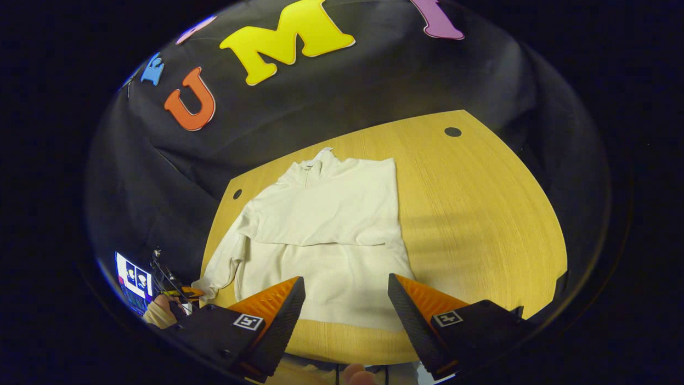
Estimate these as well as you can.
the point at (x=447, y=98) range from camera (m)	0.469
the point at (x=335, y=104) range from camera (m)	0.535
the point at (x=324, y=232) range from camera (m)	0.381
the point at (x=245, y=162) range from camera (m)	0.742
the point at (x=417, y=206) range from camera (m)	0.358
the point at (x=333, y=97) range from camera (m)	0.509
